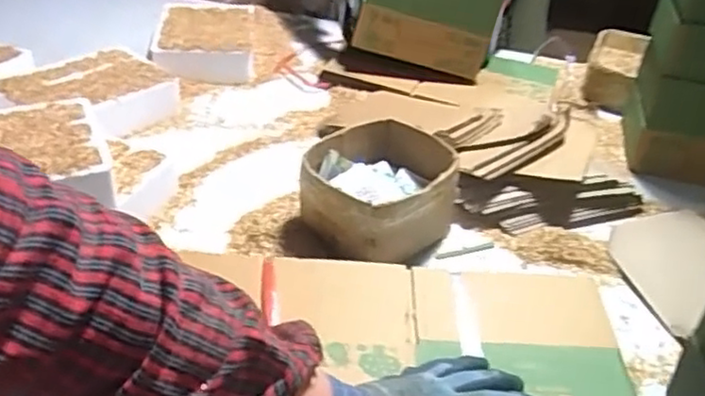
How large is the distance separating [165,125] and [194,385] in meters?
0.819

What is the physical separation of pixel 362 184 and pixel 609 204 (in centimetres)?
38.5

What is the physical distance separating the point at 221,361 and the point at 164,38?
3.223 ft

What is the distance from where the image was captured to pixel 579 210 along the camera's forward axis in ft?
3.204

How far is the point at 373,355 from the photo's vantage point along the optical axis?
55.7 centimetres

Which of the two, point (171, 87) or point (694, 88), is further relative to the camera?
point (171, 87)

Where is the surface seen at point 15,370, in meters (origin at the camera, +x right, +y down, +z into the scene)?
(-0.171, 0.088, 0.344)

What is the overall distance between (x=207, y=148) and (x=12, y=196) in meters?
0.772

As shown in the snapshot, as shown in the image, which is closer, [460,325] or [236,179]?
[460,325]

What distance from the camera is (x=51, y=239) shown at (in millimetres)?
343

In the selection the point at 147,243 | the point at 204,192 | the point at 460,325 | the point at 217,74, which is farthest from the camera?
the point at 217,74

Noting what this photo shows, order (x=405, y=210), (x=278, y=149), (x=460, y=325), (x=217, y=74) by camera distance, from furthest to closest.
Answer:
(x=217, y=74) > (x=278, y=149) > (x=405, y=210) > (x=460, y=325)

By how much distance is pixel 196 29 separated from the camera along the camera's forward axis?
1.309 meters

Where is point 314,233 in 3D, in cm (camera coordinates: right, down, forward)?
(-5.0, 4.7, 88.5)

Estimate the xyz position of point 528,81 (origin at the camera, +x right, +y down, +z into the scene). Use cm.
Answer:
(36.0, -23.9, 133.1)

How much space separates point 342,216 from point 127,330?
46.7cm

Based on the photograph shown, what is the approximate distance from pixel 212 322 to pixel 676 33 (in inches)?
34.40

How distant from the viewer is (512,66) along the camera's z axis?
55.18 inches

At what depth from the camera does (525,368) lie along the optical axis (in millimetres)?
554

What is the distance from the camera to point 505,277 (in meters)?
0.644

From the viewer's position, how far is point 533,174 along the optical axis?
0.964 m

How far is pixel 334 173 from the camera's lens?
927mm
